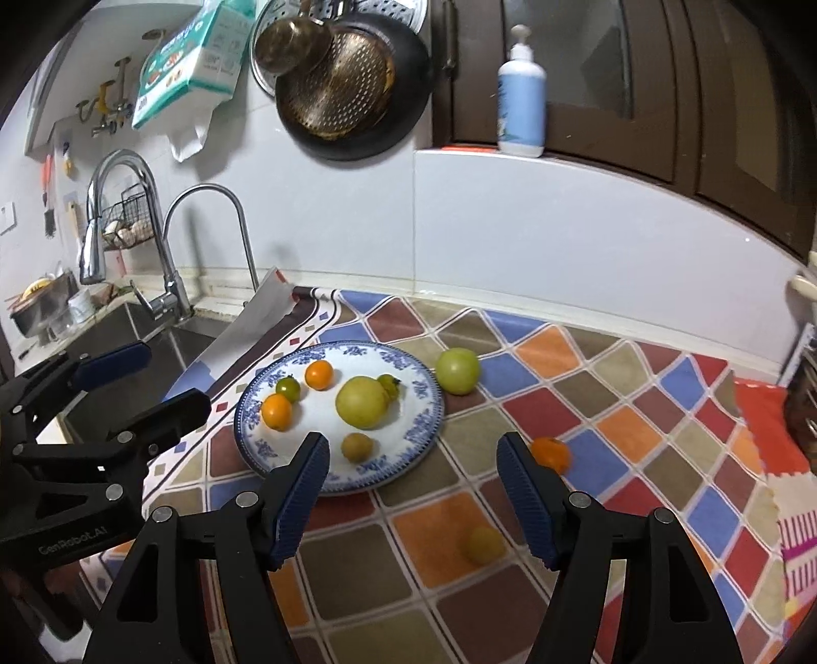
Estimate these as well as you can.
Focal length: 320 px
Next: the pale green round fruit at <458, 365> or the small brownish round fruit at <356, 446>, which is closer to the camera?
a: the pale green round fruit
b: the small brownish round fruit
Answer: b: the small brownish round fruit
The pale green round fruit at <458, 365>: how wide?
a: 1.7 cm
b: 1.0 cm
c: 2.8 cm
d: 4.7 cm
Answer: d: 4.7 cm
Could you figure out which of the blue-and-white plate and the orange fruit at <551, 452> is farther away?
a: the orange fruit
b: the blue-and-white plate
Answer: b: the blue-and-white plate
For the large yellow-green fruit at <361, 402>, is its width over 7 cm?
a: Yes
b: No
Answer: b: No
